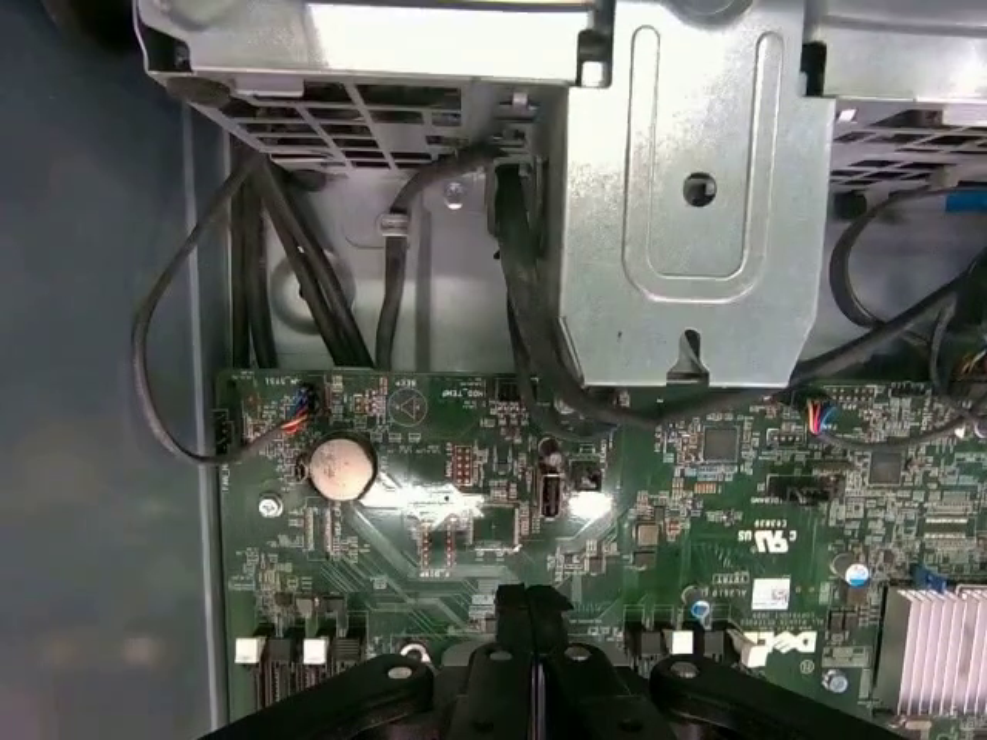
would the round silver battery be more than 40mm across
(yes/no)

No.

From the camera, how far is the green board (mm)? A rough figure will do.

201mm.

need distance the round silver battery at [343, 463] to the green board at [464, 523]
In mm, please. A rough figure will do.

44mm.

